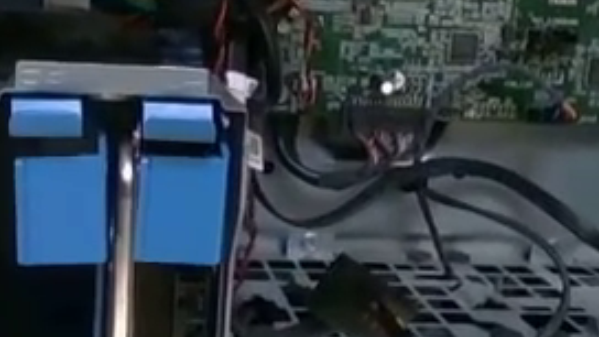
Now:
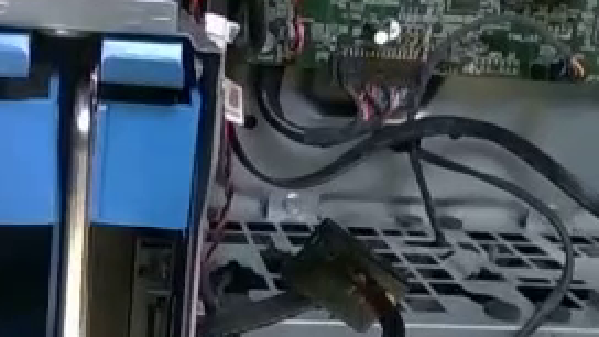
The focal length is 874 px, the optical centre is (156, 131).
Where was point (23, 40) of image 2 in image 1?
[76, 105]
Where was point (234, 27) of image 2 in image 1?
[253, 83]
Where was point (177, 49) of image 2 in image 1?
[208, 109]
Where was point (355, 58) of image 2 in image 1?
[364, 106]
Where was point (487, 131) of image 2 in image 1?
[489, 170]
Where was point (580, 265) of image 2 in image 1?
[579, 294]
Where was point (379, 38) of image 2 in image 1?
[386, 88]
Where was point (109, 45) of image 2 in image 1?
[149, 106]
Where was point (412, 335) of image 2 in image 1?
out of view
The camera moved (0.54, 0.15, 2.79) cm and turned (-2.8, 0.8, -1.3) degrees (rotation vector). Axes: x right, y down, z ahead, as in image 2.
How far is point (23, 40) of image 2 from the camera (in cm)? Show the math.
In image 1: (76, 105)
Lens distortion: small
Without the rotation = (76, 105) rotated by (2.8, -0.8, 1.3) degrees = (65, 60)
Disparity in x = 65 - 23 = 42 px
Pixels from centre = 65 - 156 = -91 px
Depth = (focal length * move right - pixels from centre * move ahead) / disparity = (874 * 0.54 - (-91) * 2.79) / 42 = (471.96 - (-253.89)) / 42 = 725.85 / 42 = 17.3 cm
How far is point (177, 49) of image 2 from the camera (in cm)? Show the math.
In image 1: (208, 109)
Lens distortion: small
Without the rotation = (208, 109) rotated by (2.8, -0.8, 1.3) degrees = (197, 67)
Disparity in x = 197 - 177 = 20 px
Pixels from centre = 197 - 156 = 41 px
Depth = (focal length * move right - pixels from centre * move ahead) / disparity = (874 * 0.54 - 41 * 2.79) / 20 = (471.96 - 114.39) / 20 = 357.57 / 20 = 17.9 cm
